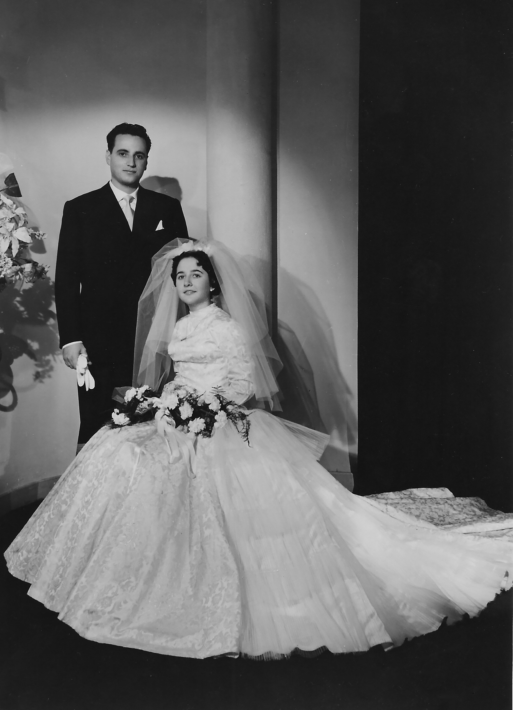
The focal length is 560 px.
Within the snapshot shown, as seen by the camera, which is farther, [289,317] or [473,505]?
[289,317]

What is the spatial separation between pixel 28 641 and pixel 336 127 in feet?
11.3

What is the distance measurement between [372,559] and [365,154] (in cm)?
257

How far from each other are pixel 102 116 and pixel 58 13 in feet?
2.28

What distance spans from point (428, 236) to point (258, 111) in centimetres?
136

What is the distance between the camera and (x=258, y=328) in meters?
3.02

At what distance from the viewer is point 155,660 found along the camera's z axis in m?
2.17

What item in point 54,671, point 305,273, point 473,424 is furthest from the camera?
point 305,273

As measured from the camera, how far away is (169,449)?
8.56 ft

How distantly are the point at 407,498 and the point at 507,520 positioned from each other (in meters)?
0.61

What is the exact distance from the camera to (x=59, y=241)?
351 cm

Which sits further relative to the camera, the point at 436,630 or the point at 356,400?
the point at 356,400

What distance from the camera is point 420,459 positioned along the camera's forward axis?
356 centimetres

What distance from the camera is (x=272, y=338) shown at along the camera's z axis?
3.85 m

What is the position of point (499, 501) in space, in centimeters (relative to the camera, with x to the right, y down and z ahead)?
(142, 86, 327)

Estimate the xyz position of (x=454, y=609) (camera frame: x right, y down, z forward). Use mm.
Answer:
(851, 1097, 2400)

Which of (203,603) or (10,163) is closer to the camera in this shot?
(203,603)

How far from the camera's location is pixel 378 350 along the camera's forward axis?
12.2ft

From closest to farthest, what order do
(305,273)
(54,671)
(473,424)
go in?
(54,671), (473,424), (305,273)

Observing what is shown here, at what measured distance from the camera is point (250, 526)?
95.4 inches

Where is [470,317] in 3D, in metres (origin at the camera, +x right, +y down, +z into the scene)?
(1.24, -0.21, 3.23)

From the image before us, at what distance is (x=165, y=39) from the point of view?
12.2 ft

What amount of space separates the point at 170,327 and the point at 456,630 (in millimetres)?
2004
